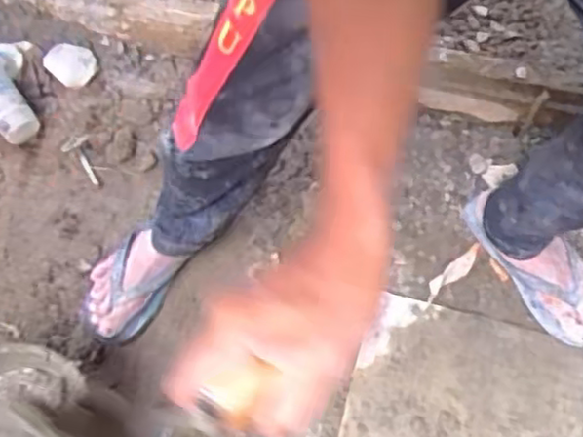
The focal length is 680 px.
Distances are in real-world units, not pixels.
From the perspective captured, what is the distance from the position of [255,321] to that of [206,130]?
36.5 centimetres

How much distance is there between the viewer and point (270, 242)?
115.1 centimetres

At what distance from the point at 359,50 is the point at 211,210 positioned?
59.7 centimetres

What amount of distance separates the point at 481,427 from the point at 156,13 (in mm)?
884

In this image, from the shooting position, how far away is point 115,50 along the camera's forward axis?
1316mm

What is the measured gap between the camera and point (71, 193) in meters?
1.17

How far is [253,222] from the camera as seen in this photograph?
3.794 feet

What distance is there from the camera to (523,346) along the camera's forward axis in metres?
1.04

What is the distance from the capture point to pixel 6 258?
3.648ft

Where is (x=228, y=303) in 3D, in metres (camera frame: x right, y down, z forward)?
(-0.035, 0.046, 0.381)

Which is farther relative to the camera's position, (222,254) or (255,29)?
(222,254)

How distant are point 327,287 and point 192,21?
97.1 cm

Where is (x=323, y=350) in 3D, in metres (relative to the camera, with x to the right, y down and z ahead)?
(0.016, 0.068, 0.362)

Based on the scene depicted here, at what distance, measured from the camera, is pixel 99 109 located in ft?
4.10

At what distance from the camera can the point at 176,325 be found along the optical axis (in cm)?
108.8

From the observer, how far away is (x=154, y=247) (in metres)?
1.05

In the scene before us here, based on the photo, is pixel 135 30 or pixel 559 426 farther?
pixel 135 30

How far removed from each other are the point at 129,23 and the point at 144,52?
6.9cm

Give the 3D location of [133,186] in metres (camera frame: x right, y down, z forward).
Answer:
(-0.277, -0.056, 1.187)

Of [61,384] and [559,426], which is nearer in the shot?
[61,384]

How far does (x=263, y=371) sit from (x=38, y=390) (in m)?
0.62

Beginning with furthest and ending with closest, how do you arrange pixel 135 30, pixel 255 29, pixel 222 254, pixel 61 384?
pixel 135 30 → pixel 222 254 → pixel 61 384 → pixel 255 29

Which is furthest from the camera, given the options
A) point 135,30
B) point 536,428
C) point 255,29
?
point 135,30
